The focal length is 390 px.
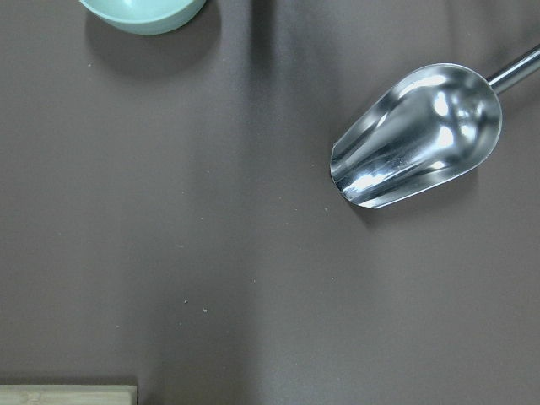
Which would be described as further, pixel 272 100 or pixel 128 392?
pixel 272 100

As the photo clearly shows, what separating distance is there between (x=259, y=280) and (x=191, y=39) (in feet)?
0.80

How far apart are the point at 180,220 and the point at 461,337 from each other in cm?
27.2

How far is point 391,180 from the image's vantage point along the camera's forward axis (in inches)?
13.49

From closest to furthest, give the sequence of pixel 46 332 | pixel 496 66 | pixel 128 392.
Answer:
pixel 128 392, pixel 46 332, pixel 496 66

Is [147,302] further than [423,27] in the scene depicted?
No

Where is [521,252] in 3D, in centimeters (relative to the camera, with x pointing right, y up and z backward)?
(22.7, -4.7, -35.2)

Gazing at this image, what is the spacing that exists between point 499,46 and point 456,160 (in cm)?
13.9

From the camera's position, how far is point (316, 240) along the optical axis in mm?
357

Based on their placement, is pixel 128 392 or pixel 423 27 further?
pixel 423 27

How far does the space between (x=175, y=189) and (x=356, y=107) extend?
0.618ft

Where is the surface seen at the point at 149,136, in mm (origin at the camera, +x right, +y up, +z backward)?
(-115, 62, -371)

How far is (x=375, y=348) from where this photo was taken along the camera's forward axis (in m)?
0.34

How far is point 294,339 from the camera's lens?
346 millimetres

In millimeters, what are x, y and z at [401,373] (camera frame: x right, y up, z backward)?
(114, -150, -340)

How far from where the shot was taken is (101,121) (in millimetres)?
374

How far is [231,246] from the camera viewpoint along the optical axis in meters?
0.36

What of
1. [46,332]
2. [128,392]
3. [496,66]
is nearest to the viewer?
[128,392]

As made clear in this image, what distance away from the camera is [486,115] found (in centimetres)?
32.6

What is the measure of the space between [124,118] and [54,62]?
0.09 m

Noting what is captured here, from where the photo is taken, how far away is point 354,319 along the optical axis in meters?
0.35

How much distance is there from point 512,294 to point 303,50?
0.30m

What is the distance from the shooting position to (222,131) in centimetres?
37.1
